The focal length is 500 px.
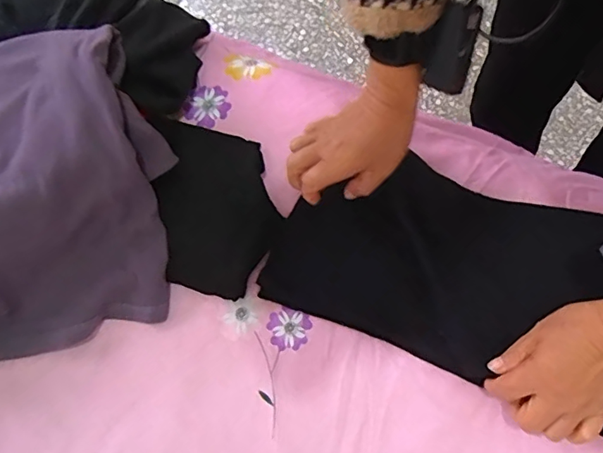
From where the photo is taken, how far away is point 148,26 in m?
0.607

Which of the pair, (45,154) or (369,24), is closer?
(369,24)

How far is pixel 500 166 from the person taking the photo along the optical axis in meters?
0.555

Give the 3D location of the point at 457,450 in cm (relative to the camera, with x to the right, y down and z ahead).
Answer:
(14.6, 20.9, 45.5)

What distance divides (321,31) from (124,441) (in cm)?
111.1

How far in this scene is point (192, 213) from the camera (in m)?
0.552

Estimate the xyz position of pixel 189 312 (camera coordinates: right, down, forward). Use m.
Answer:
(-0.117, 0.090, 0.538)

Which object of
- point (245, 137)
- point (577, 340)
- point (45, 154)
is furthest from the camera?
point (245, 137)

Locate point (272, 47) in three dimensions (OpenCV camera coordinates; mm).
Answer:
(-73, -468, 1315)

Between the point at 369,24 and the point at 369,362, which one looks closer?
the point at 369,24

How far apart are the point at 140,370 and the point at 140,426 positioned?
0.175ft

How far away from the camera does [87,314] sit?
527 millimetres

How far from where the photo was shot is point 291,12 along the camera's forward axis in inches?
52.97

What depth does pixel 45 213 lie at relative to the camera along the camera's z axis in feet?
1.615

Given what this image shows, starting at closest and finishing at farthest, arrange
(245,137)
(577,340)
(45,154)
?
(577,340), (45,154), (245,137)

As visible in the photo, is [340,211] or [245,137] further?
[245,137]

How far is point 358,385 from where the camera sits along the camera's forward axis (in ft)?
1.607

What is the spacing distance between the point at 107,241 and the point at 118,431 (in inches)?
7.35

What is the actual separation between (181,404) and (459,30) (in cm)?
42.9

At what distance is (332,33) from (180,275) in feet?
3.190

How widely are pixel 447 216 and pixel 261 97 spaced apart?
0.272 meters

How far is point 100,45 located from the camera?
1.688ft

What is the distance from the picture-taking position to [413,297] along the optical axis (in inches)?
20.02
